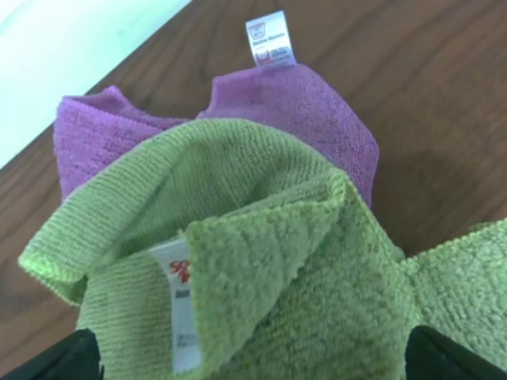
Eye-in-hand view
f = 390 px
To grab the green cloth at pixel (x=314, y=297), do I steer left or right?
Right.
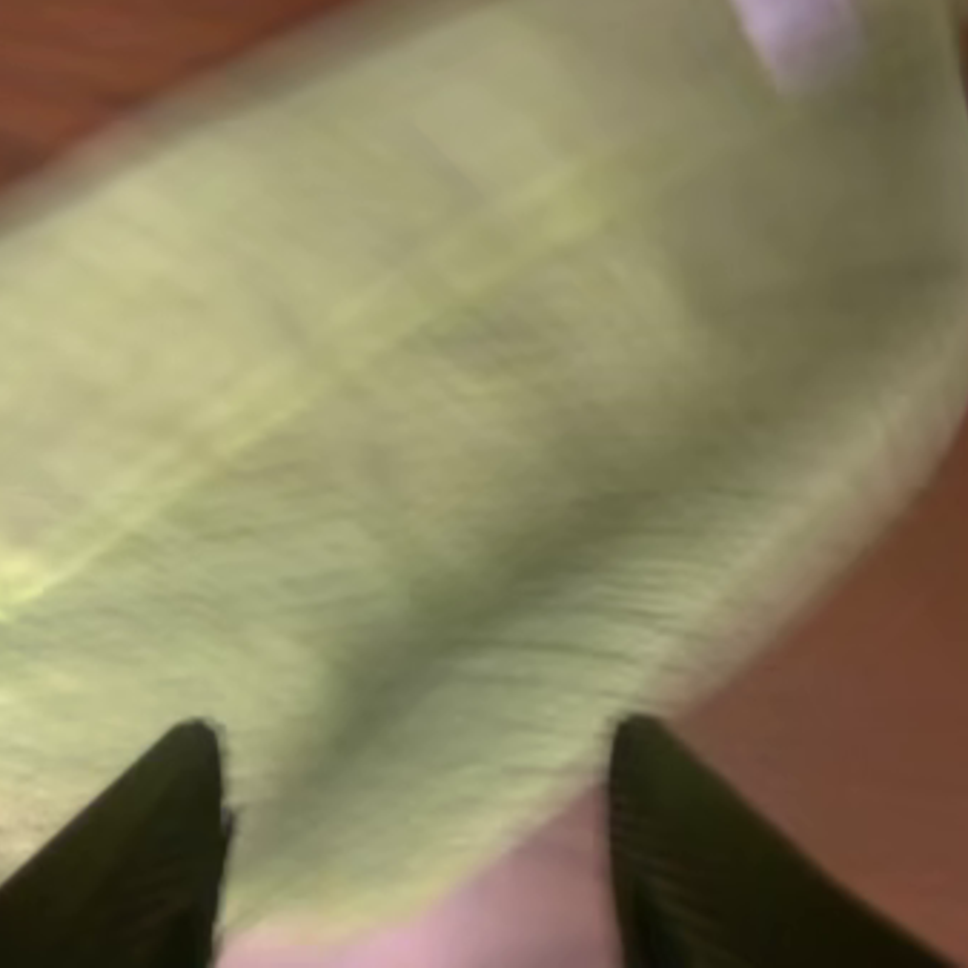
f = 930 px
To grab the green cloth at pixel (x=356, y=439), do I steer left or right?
Left.
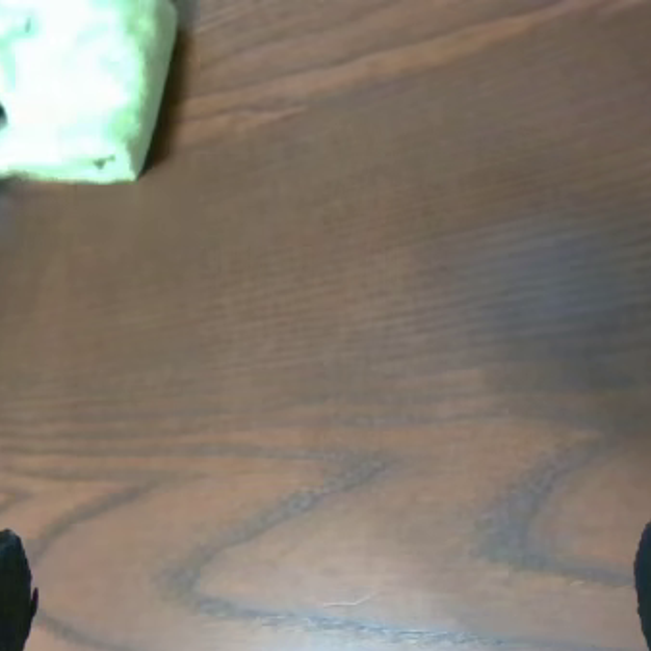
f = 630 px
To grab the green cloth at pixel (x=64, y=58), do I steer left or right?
Left.
